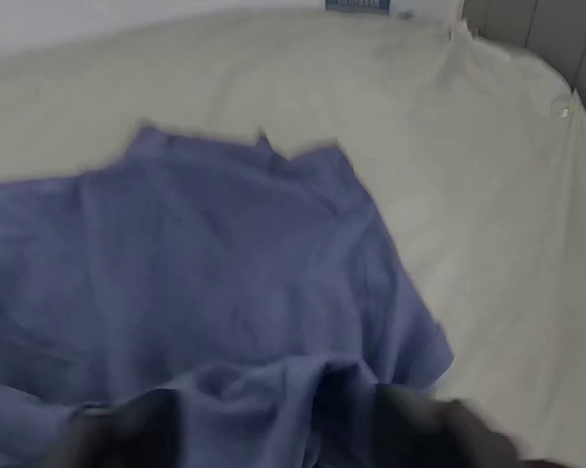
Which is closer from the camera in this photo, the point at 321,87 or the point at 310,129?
the point at 310,129

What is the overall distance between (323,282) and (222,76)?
13.71 inches

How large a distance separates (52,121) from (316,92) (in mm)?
346

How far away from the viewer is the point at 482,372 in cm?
17.6

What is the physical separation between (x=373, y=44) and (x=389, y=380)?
0.539m

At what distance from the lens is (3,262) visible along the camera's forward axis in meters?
0.211

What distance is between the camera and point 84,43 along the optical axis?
656 millimetres

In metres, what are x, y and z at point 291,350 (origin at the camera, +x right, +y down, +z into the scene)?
(0.000, 0.063, 0.182)

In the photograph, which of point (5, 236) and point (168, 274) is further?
point (5, 236)

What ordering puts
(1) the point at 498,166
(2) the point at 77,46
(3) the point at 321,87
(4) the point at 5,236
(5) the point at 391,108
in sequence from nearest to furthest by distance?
(4) the point at 5,236 → (1) the point at 498,166 → (5) the point at 391,108 → (3) the point at 321,87 → (2) the point at 77,46

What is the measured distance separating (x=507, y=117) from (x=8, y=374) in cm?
53.4

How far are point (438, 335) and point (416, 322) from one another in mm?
14

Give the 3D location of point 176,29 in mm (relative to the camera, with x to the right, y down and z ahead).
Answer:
(-251, -451, 650)

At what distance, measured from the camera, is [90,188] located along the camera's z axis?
237 millimetres

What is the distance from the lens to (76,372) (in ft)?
0.548

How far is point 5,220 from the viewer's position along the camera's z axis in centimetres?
24.0

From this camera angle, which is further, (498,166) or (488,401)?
(498,166)

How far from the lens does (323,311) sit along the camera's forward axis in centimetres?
19.5

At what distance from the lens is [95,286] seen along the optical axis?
0.197 meters

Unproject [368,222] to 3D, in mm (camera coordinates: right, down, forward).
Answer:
(52, -8, 235)

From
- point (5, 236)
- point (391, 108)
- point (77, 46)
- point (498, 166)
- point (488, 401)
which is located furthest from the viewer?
point (77, 46)

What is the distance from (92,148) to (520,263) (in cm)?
40.8

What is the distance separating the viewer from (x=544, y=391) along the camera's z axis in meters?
0.164
